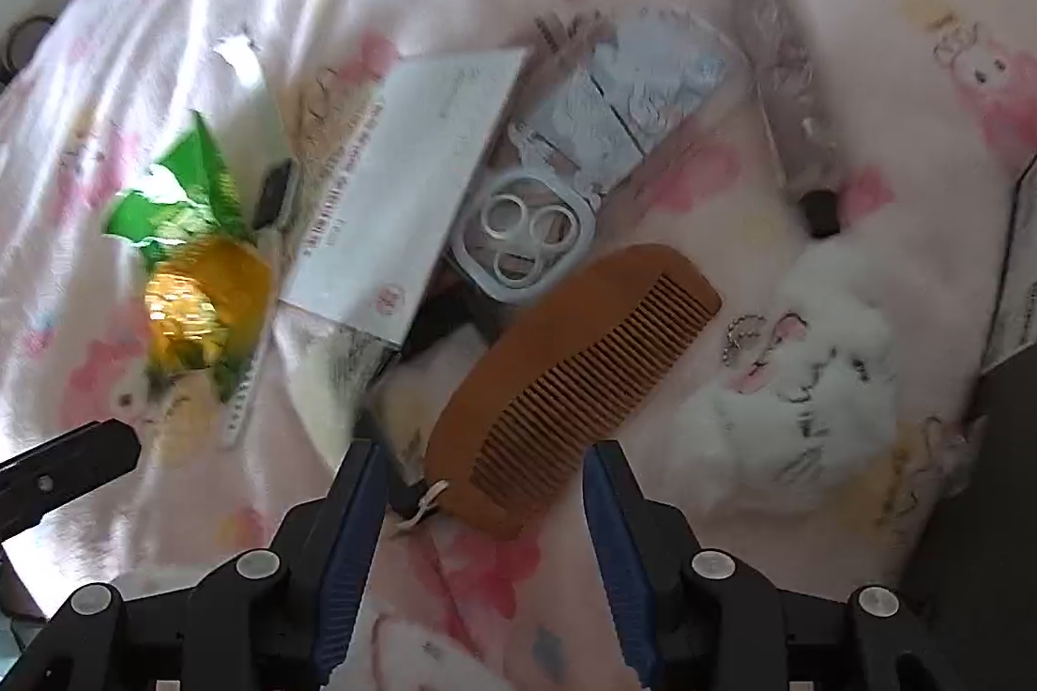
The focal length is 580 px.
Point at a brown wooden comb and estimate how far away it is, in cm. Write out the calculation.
Pixel: (602, 337)
Edge pixels: (446, 509), (676, 252)
Apparent size = √((676 - 446)² + (509 - 252)²) = 345 px
Physical size ≈ 12.0 cm
Depth = focal length × physical size / apparent size = 580 × 12.0 / 345 = 20.2 cm
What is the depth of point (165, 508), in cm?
22.1
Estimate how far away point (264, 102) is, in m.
0.295
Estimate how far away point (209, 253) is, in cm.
24.2
